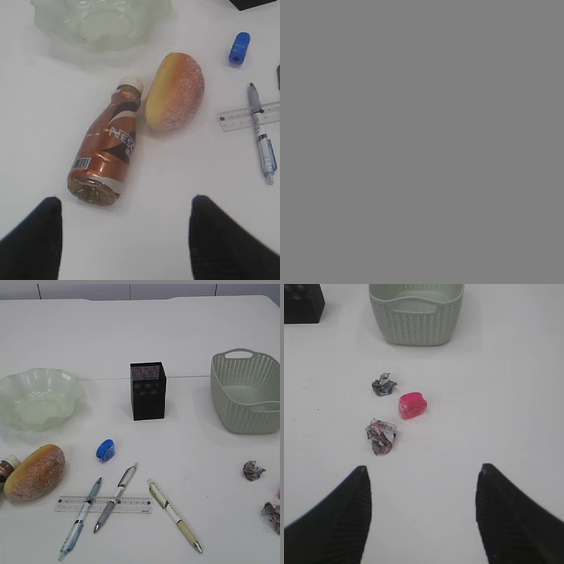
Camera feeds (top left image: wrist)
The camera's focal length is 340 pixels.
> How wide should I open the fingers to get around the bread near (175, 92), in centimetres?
6 centimetres
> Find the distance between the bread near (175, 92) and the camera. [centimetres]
39 centimetres
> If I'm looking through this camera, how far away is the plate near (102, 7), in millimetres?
592 millimetres
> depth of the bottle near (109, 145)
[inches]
14 inches
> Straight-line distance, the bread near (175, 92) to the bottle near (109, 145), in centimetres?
10 centimetres
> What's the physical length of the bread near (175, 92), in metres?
0.10 metres
